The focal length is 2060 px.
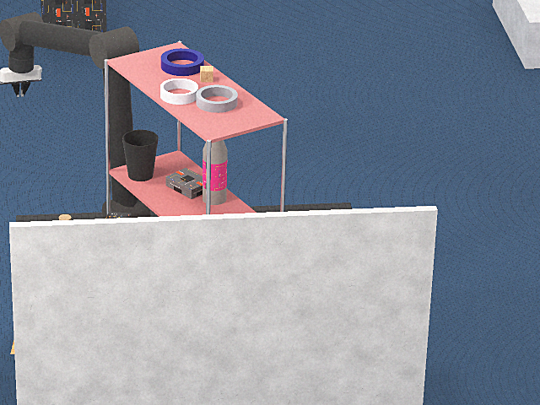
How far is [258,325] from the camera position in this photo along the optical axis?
468.6 centimetres

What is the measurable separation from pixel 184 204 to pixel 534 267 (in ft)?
6.358

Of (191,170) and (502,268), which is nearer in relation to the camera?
(191,170)

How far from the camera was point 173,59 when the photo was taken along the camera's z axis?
507.6 cm

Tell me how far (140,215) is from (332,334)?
901 millimetres

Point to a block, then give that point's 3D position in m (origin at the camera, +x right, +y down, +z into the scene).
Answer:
(207, 73), at (-0.151, -0.310, 4.970)

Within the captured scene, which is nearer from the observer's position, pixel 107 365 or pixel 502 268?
pixel 107 365

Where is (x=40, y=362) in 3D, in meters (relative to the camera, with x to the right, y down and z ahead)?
(-0.518, 0.362, 4.664)

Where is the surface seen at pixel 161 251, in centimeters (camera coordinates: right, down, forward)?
(-24.0, 10.9, 455.7)

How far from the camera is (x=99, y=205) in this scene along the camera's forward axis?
22.849 feet

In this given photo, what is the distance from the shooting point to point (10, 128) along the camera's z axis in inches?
292.41

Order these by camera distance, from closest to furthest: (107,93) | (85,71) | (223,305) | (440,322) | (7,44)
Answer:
1. (223,305)
2. (107,93)
3. (7,44)
4. (440,322)
5. (85,71)

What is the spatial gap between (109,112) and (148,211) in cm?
39.9

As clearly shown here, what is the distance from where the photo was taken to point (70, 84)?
7.744 m

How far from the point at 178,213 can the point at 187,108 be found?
1.022 ft

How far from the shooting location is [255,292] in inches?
182.68

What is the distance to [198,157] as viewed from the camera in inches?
286.47

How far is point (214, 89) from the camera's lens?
4.909 m
